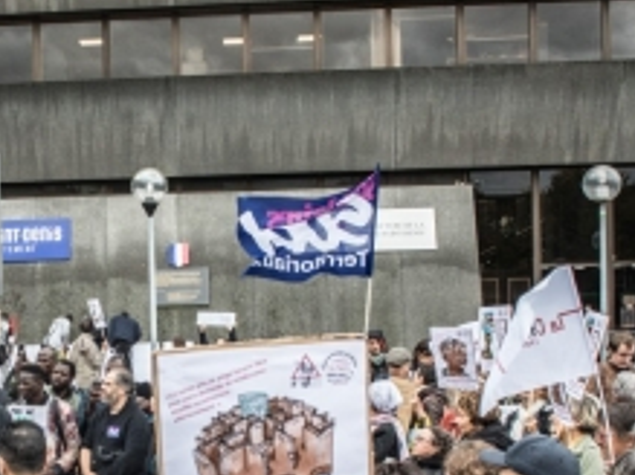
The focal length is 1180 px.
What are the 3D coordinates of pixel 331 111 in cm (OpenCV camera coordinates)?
(25, -271, 2656)

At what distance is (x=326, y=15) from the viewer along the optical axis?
2714 cm

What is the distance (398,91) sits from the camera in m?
26.8

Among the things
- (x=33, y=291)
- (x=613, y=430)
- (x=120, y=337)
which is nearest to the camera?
(x=613, y=430)

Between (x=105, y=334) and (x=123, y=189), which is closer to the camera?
(x=105, y=334)

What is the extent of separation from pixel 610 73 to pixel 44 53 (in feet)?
40.2

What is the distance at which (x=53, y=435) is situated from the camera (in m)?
10.1

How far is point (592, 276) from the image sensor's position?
1100 inches

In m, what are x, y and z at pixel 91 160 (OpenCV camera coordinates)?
(-4.99, -1.73, 26.08)

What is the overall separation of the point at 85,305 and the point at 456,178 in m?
8.92

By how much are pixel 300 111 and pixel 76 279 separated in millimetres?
6155

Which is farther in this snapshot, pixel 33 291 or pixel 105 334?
pixel 33 291

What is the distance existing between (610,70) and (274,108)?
716cm

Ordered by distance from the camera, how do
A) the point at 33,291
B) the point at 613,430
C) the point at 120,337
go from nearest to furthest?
the point at 613,430
the point at 120,337
the point at 33,291

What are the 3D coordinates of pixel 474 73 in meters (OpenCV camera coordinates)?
(3.25, -3.48, 27.03)

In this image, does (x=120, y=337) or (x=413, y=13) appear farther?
(x=413, y=13)

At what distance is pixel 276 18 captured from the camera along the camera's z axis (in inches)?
1061

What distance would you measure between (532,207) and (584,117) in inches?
86.7

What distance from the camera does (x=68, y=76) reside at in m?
26.6

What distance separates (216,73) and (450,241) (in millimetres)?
6264

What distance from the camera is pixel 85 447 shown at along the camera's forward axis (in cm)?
1007

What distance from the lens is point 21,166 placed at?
84.7 feet

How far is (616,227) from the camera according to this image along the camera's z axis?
2842 centimetres
